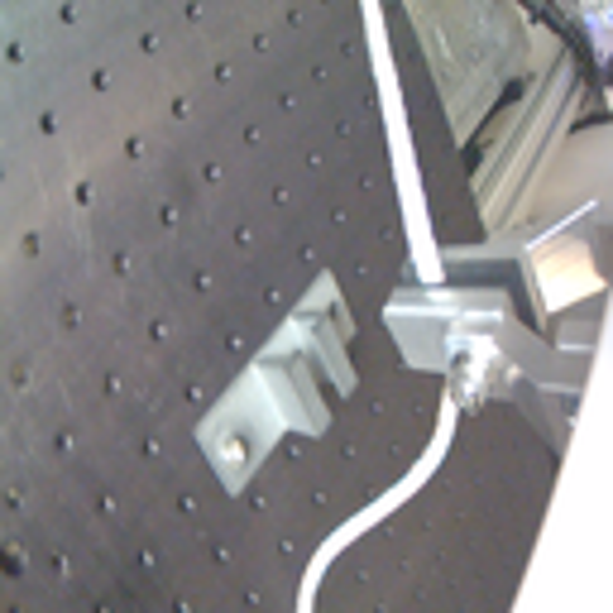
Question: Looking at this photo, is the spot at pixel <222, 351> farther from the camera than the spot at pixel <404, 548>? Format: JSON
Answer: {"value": false}

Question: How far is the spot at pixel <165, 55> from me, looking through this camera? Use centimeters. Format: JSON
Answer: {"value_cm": 19.4}

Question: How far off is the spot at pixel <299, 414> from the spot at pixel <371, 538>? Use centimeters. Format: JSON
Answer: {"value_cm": 9.0}

